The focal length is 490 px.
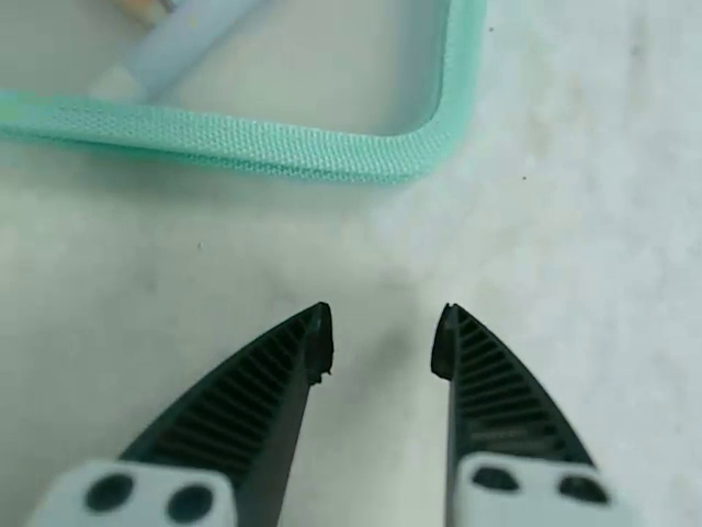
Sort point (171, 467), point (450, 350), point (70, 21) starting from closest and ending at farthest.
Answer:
point (171, 467) → point (450, 350) → point (70, 21)

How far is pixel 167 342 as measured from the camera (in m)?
0.166

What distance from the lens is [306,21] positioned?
7.04 inches

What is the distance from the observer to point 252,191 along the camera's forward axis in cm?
17.2

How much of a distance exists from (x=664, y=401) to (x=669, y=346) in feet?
0.064

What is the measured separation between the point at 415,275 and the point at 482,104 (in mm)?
67

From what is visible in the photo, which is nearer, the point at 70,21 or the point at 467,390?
the point at 467,390

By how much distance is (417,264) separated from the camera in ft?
0.569

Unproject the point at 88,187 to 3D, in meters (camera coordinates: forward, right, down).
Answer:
(0.170, -0.093, -0.026)

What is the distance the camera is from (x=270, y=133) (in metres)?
0.154

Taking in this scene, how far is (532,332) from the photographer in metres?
0.174

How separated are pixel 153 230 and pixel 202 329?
0.125ft

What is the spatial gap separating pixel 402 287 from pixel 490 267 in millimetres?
33

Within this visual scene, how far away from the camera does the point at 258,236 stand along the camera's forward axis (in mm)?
170

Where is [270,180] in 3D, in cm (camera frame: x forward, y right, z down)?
(17.2, -3.2, -2.9)

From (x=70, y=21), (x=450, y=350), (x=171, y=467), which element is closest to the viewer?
(x=171, y=467)

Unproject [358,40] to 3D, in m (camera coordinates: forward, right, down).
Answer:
(0.179, -0.001, -0.081)

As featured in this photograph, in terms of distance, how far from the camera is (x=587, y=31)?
185 mm

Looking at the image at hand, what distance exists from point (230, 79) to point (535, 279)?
0.424 feet

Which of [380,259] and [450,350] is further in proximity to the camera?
[380,259]

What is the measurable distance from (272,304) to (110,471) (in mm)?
96

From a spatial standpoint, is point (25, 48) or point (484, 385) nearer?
point (484, 385)

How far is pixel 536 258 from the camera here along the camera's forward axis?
6.96 inches
